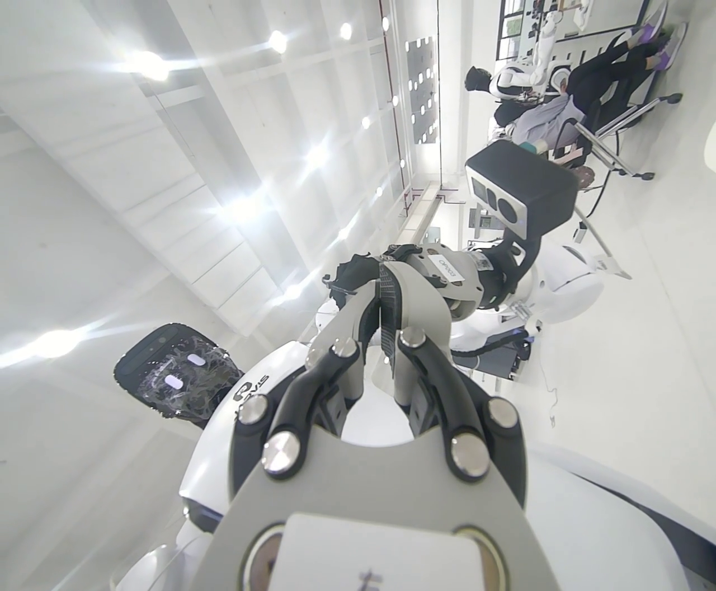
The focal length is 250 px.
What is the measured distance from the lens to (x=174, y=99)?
244.9 centimetres

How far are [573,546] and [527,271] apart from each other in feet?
0.871

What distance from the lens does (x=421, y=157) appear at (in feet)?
23.123

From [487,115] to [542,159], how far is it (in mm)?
6751

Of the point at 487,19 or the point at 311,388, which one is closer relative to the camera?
the point at 311,388

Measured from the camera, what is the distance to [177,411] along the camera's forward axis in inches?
19.13

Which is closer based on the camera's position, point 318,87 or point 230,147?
point 230,147

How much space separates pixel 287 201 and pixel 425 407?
13.209 feet

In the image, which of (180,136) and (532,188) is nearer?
(532,188)

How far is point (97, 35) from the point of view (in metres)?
1.931

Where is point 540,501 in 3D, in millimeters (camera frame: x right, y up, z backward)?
(170, -237, -263)

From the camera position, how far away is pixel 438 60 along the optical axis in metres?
5.442

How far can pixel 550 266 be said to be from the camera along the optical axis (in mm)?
252

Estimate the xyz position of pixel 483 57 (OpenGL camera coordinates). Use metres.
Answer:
(2.126, 4.474, -5.092)

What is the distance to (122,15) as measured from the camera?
2027 millimetres

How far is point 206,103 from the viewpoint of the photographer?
8.779 feet

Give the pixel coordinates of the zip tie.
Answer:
(339, 289)

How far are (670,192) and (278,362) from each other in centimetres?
237.3
